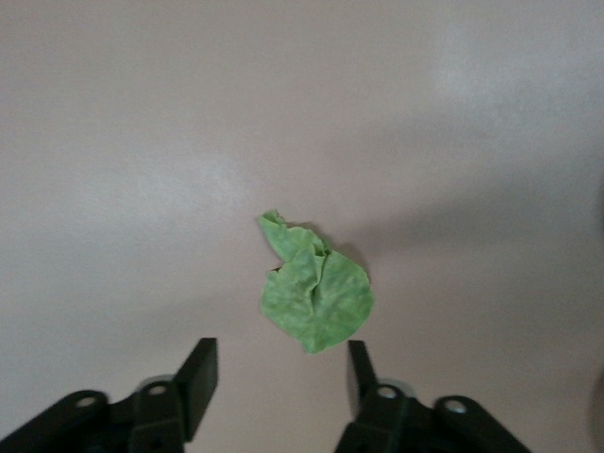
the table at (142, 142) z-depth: 32 cm.
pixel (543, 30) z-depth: 29 cm.
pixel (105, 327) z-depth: 35 cm.
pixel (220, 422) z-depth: 37 cm.
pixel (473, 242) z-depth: 33 cm.
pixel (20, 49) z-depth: 31 cm.
